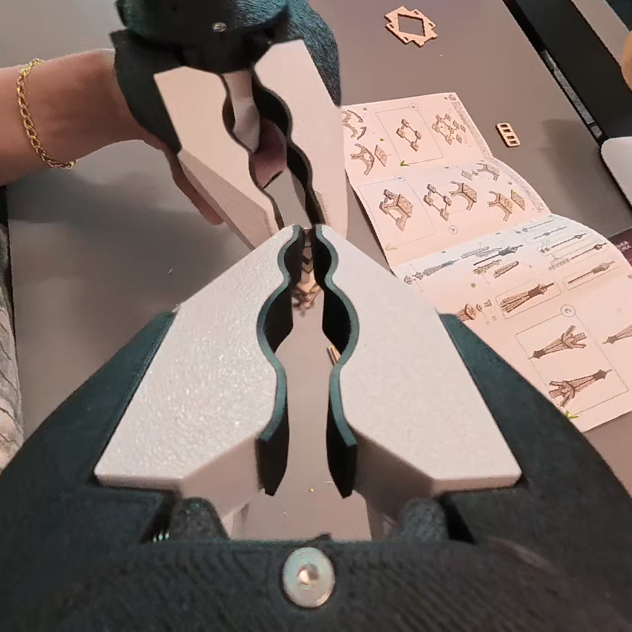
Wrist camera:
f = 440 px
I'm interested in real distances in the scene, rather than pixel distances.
<question>How far is the spot at (x=616, y=423) to the spot at (x=614, y=21)? Answer in a sentence.</question>
<answer>Measured in 3D, the distance from the spot at (x=616, y=423) to the spot at (x=614, y=21) is 21.8 in.</answer>
<question>is the spot at (x=554, y=268) behind the spot at (x=581, y=149) depth-wise</question>
<answer>No.</answer>
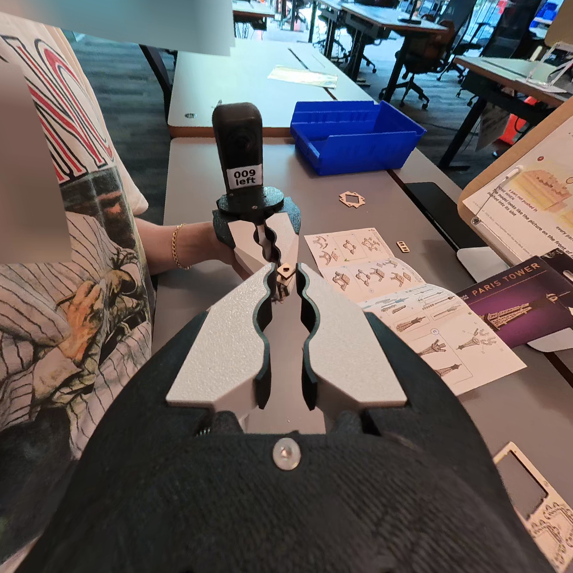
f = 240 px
<question>How far is the spot at (x=532, y=192) to the spot at (x=482, y=338)? Answer in a sentence.</question>
<answer>Measured in 3D, the distance from the spot at (x=532, y=192) to the spot at (x=482, y=338) is 9.2 in.</answer>
<question>is the spot at (x=549, y=382) behind the spot at (x=82, y=60) depth-wise</question>
<answer>No.</answer>
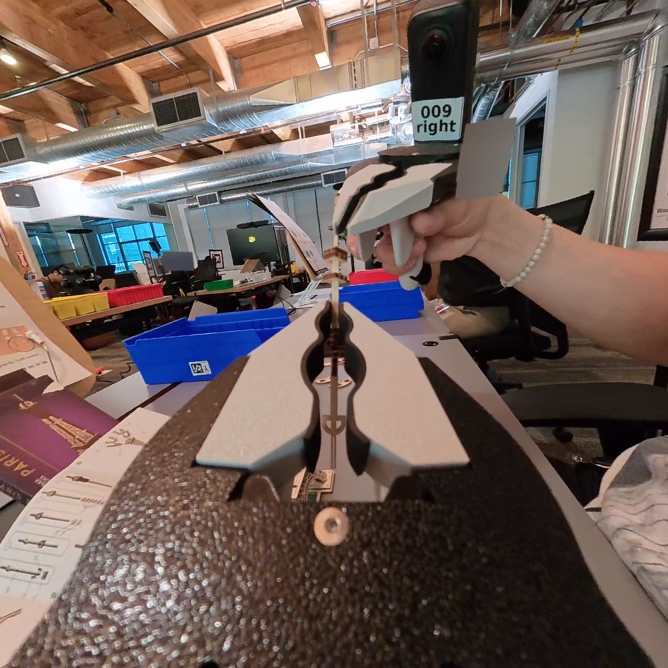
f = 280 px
<question>How far is the spot at (x=667, y=78) to the spot at (x=46, y=65)? Answer in a sentence.</question>
<answer>Measured in 3D, the distance from the spot at (x=667, y=78) to the spot at (x=46, y=65) is 215.7 in.</answer>
<question>is the spot at (x=648, y=615) behind the spot at (x=203, y=57) depth-wise</question>
<answer>No.</answer>
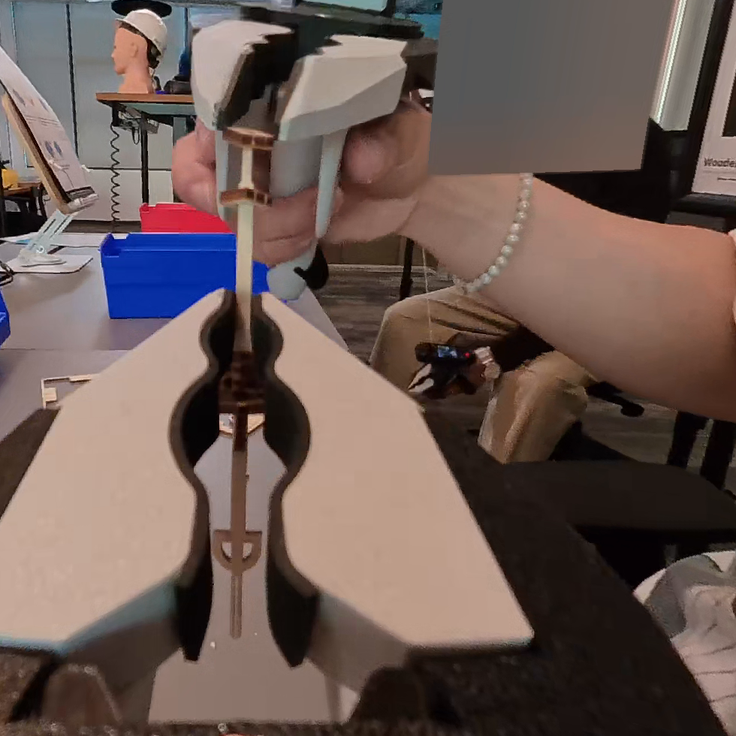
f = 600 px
<question>How far is the spot at (x=282, y=568) to the spot at (x=60, y=562)? Answer in a sentence.</question>
<answer>Measured in 3D, the distance from the spot at (x=282, y=568) to the spot at (x=60, y=562) is 1.0 in.</answer>
<question>is the spot at (x=455, y=370) behind the spot at (x=155, y=116) depth-wise</question>
<answer>No.</answer>
